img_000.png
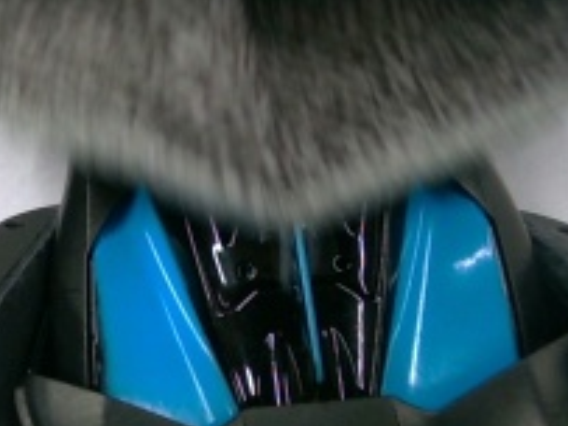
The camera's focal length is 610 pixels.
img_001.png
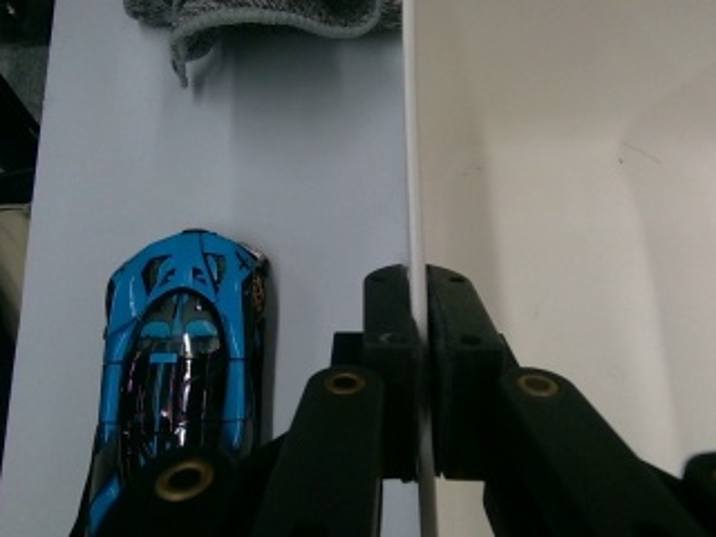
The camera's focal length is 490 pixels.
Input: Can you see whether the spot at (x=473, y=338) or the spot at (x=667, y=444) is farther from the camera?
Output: The spot at (x=667, y=444)
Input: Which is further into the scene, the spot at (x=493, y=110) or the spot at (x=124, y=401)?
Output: The spot at (x=493, y=110)
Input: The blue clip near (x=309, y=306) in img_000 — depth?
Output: 72 millimetres
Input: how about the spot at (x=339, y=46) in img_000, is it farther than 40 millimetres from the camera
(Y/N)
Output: Y
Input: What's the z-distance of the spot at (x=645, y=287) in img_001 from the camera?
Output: 217 millimetres
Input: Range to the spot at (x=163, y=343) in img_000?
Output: 67 millimetres
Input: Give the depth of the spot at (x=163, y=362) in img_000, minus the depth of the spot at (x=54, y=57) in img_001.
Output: -215 millimetres
